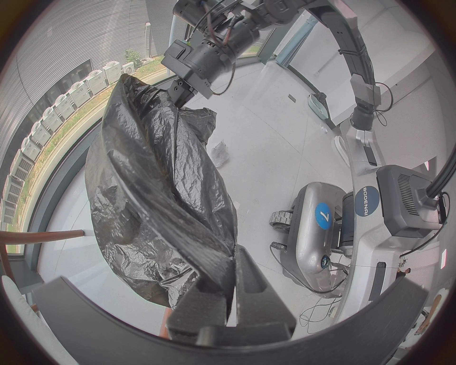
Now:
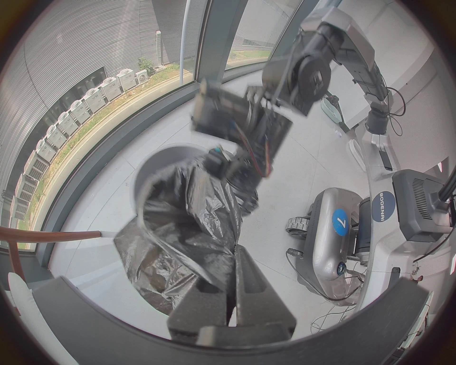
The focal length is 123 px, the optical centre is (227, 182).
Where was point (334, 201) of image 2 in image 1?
[318, 195]
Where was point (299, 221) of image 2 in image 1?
[283, 215]
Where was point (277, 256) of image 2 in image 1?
[261, 250]
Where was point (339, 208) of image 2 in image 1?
[322, 202]
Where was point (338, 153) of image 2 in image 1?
[323, 149]
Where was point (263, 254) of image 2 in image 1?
[248, 248]
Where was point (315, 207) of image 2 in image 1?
[298, 201]
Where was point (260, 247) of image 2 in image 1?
[244, 241]
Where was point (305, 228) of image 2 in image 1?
[288, 222]
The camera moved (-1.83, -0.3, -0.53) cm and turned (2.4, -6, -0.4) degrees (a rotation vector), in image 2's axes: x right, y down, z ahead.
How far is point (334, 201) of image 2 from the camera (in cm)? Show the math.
Same point in image 1: (318, 195)
Lens distortion: too large to triangulate
Depth: about 37.1 cm
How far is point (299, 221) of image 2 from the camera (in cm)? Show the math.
Same point in image 1: (283, 215)
Lens distortion: too large to triangulate
Depth: about 44.7 cm
